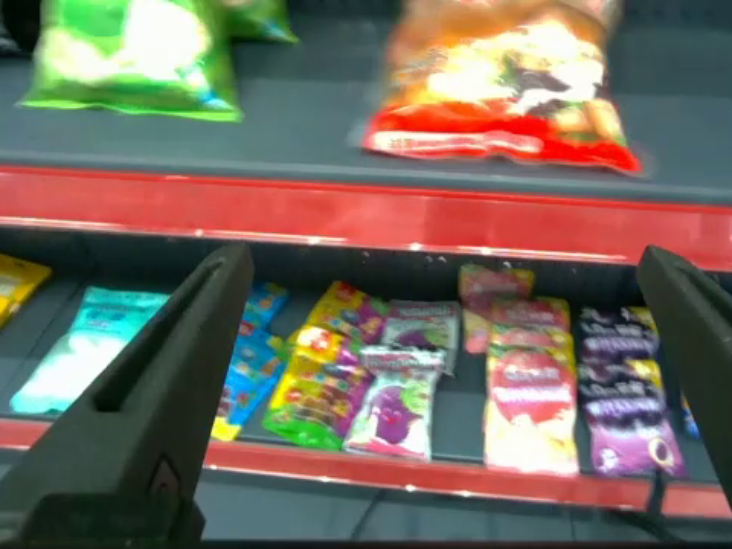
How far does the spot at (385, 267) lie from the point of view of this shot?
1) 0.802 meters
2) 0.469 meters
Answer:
1
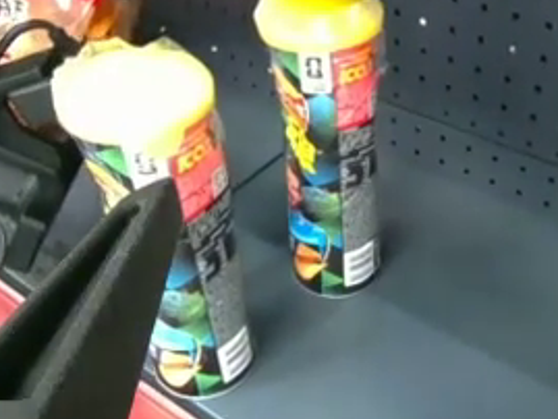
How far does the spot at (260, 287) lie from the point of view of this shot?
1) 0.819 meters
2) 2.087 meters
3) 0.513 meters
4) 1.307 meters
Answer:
3
